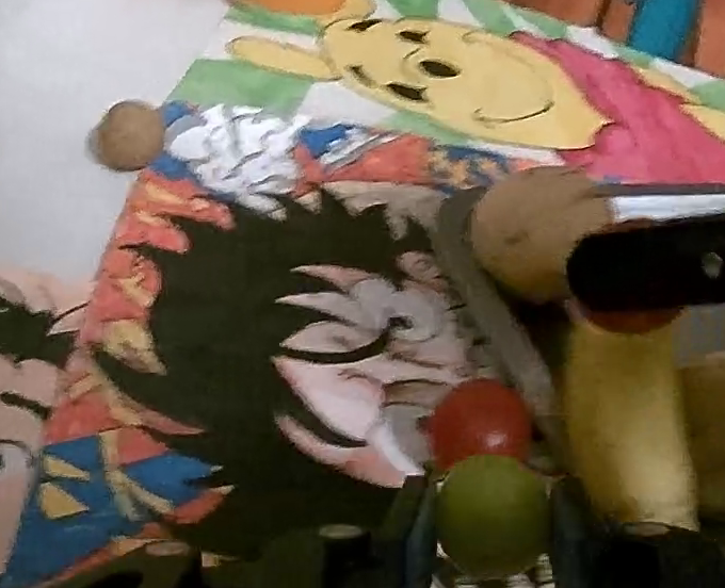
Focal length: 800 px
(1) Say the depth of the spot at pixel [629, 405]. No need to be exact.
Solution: Maybe 20 cm.
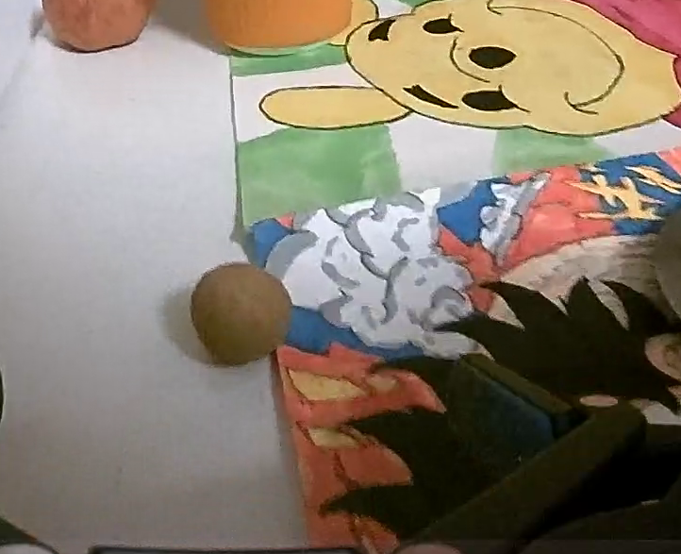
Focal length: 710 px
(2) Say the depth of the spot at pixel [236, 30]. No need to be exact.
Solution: Maybe 33 cm.
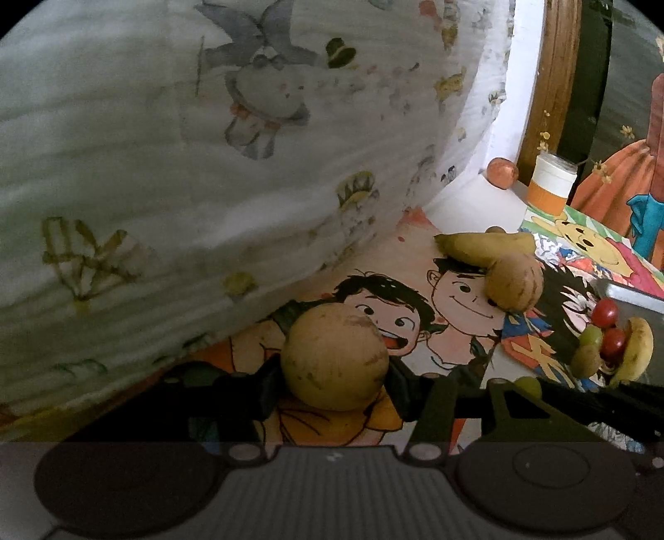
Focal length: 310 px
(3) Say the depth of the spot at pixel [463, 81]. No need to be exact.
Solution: Maybe 21 cm.
